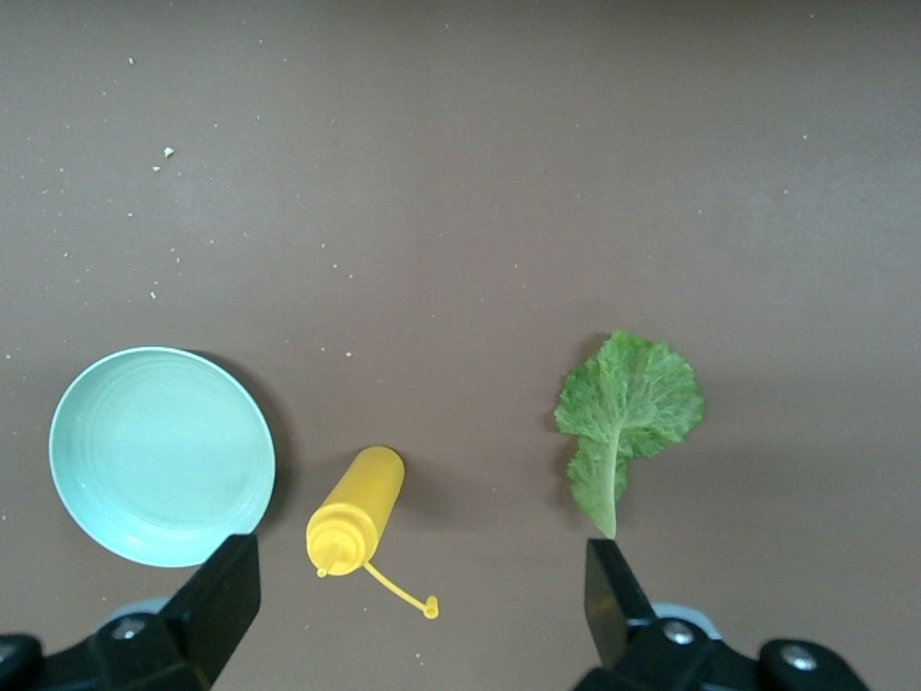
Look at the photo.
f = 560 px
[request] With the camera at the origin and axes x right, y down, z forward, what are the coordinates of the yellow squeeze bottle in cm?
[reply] (-7.4, 11.3, 35.4)
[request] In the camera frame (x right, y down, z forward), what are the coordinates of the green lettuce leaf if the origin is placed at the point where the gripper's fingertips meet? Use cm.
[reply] (15.2, -1.4, 30.7)
